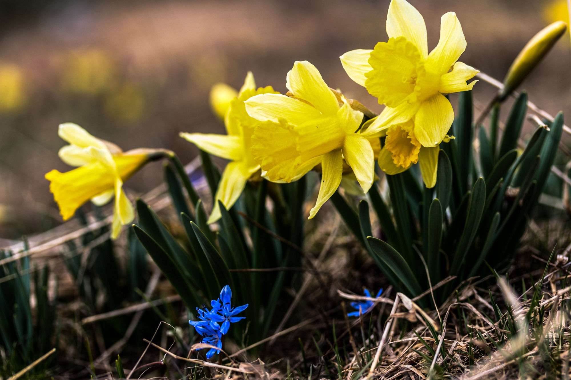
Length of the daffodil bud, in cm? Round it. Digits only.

5

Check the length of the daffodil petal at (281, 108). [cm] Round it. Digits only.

3

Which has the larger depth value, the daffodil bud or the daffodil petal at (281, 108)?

daffodil bud

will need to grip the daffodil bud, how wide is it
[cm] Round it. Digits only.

1

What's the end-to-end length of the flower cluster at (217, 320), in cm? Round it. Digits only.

3

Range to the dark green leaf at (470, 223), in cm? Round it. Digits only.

22

